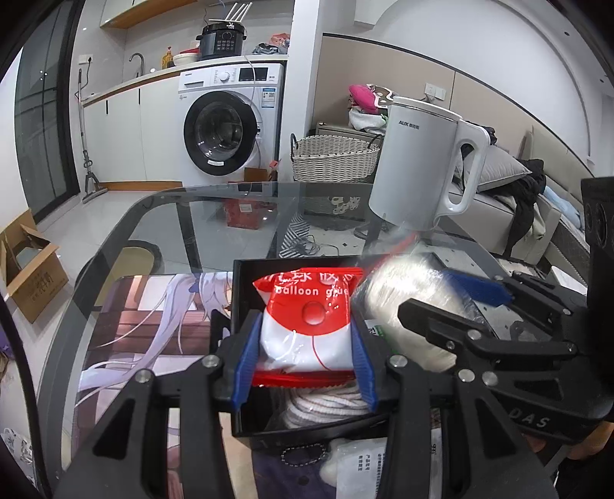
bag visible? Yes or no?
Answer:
yes
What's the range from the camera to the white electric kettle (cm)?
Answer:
33.6 centimeters
